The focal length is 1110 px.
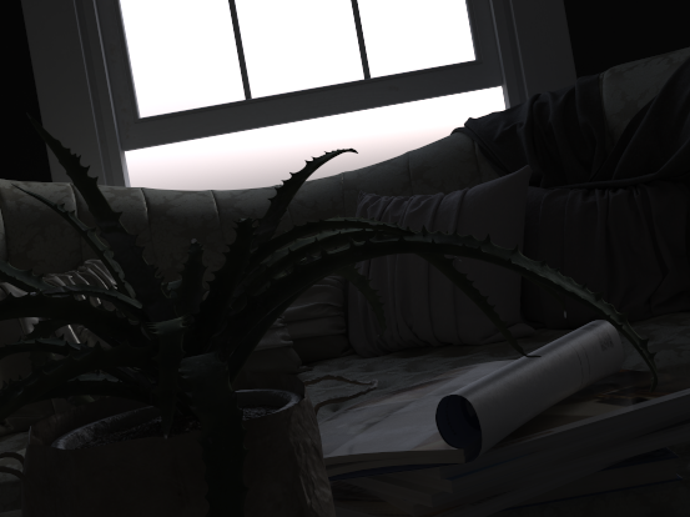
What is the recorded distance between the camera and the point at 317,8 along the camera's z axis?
153 inches

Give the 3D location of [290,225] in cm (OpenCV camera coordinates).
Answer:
(-16, -10, 328)

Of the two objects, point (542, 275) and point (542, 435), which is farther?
point (542, 435)

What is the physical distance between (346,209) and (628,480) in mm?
2303

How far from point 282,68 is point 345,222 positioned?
3.26 m

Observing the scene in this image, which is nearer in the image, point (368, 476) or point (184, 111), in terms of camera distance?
point (368, 476)

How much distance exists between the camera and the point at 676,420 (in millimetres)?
1052

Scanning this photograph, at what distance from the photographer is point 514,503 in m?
0.96

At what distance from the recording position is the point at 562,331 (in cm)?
282

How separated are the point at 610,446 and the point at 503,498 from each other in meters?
0.13

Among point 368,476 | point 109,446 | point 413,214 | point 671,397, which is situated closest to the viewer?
point 109,446

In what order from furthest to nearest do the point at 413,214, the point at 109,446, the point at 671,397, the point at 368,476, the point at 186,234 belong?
the point at 186,234 → the point at 413,214 → the point at 671,397 → the point at 368,476 → the point at 109,446

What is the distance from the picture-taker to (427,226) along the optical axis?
115 inches

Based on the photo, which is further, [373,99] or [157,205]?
[373,99]

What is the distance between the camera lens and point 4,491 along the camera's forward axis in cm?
233

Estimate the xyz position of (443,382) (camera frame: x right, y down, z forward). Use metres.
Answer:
(0.10, 0.13, 1.16)

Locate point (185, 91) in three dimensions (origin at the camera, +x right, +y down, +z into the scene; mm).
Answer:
(-565, -590, 3888)

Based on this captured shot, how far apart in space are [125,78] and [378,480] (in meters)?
3.09

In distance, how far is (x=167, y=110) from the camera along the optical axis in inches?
153

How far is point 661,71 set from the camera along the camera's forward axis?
3.03 m

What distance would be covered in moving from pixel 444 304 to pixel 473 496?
1899mm

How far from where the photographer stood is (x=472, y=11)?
386 centimetres

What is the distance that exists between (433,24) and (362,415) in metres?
2.97
